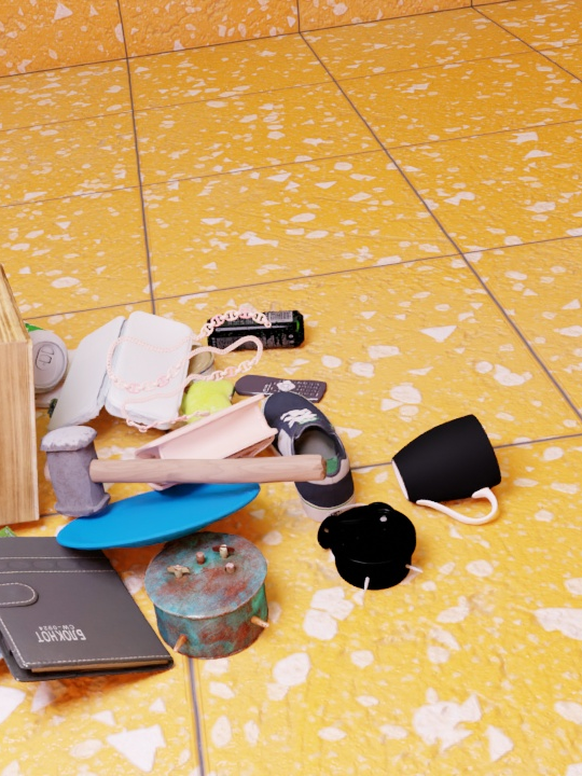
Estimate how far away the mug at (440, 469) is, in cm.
108.2
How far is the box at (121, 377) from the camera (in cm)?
128.8
